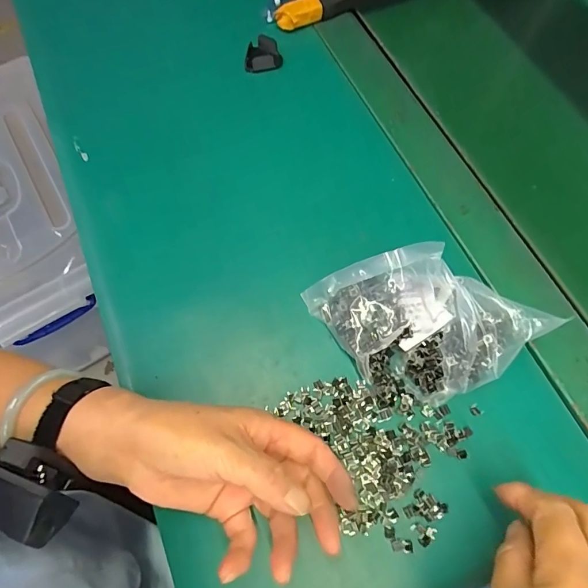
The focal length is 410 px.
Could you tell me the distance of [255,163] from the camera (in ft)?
2.302

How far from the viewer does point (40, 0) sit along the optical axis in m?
0.569

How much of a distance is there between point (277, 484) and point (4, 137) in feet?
3.179

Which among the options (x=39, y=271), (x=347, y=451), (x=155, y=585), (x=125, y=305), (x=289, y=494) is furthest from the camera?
(x=125, y=305)

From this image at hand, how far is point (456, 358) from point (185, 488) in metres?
0.202

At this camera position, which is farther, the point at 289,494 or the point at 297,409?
the point at 297,409

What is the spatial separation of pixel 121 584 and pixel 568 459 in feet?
1.054

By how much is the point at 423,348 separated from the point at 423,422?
0.054 m

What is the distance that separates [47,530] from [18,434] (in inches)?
2.44

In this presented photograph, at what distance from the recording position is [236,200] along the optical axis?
0.754 meters

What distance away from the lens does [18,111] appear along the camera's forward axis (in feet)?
2.856

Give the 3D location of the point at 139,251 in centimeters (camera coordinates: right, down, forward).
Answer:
(-39.5, -11.0, 105.3)

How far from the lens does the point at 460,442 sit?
297 mm

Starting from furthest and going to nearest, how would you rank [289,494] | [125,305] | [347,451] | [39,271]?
[125,305] > [39,271] > [347,451] > [289,494]

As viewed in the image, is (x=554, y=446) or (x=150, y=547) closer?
(x=554, y=446)

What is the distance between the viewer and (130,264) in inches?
42.72

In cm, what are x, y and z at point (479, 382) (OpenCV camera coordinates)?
(13.7, 6.5, 30.3)

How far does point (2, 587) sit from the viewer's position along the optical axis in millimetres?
206

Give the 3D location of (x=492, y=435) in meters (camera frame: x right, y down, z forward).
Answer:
(0.145, 0.103, 0.299)

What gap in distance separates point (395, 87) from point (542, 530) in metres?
0.397

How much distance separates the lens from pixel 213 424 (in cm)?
23.6

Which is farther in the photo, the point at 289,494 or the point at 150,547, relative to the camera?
the point at 150,547

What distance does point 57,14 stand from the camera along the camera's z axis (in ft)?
1.993
